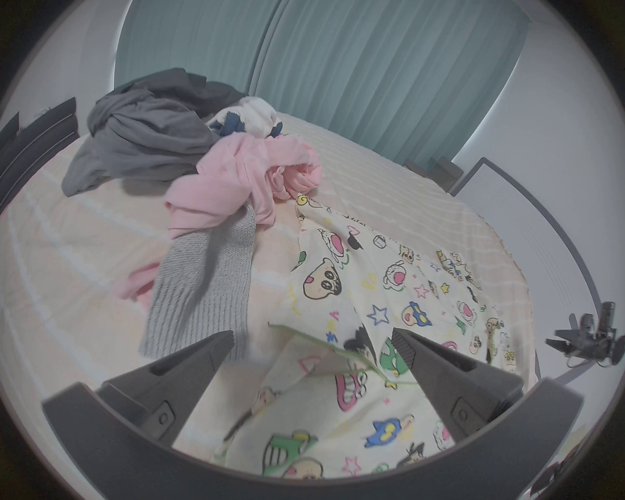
- Could you estimate how far the spot at pixel (329, 128) is from the camera? Answer in centimeters. Leave out the unit.
= 108.6
- is the spot at pixel (230, 124) closer than 30 centimeters to the camera
Answer yes or no.
= Yes
- how far the spot at pixel (329, 128) from the spot at pixel (283, 404)
Answer in centimeters. Leave out the unit.
= 142.8
- Tell me how far it is between the spot at pixel (299, 259) and the spot at pixel (230, 124). Answer in centimeters. Leave out the unit.
= 21.5
- Which is the more faraway one, the spot at pixel (299, 259) or the spot at pixel (283, 404)?
= spot at pixel (299, 259)
- Along the camera's optical axis, how much farther is the spot at pixel (295, 100) than the spot at pixel (208, 144)? Answer in centimeters. Leave out the unit.
= 75.6
- For this image, determine the depth of the spot at pixel (248, 391). Answer in centimeters. Leave out the unit.
= 10.5
